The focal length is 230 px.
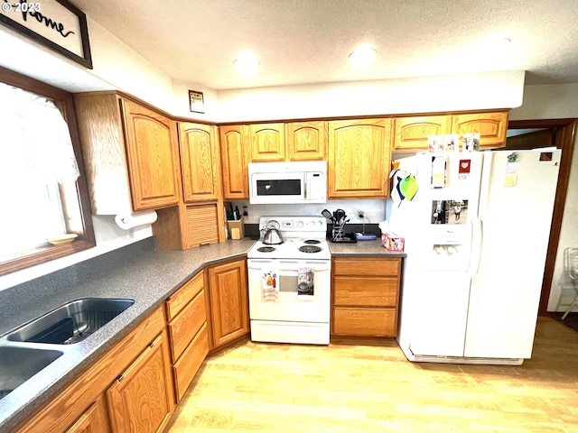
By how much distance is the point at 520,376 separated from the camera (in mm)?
1748

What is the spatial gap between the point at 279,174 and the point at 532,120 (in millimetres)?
2486

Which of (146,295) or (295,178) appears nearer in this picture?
(146,295)

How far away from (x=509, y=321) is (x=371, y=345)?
3.44ft

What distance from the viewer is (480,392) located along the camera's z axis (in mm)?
1627

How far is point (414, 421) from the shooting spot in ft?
4.73

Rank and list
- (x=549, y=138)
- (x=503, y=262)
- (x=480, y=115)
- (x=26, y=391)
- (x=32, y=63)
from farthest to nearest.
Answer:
(x=549, y=138) → (x=480, y=115) → (x=503, y=262) → (x=32, y=63) → (x=26, y=391)

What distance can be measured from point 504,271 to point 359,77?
190 cm

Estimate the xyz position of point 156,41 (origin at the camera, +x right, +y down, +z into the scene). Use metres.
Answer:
(-0.82, -1.09, 1.46)

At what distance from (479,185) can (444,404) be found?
149 centimetres

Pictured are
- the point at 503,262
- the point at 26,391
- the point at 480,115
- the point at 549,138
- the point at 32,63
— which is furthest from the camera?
the point at 549,138

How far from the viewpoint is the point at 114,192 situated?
61.2 inches

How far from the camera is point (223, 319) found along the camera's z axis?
79.0 inches

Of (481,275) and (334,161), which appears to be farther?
(334,161)

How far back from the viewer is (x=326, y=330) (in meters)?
2.07

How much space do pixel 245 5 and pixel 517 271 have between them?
2441 mm

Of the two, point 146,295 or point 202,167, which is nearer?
point 146,295

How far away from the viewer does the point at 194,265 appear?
173 centimetres

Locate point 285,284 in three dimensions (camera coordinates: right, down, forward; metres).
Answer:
(-0.03, 0.59, 2.01)

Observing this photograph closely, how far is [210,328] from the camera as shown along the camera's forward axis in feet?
6.37

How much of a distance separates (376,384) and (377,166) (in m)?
1.75

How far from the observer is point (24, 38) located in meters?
0.96

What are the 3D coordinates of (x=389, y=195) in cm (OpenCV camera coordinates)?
(95, -20, 221)
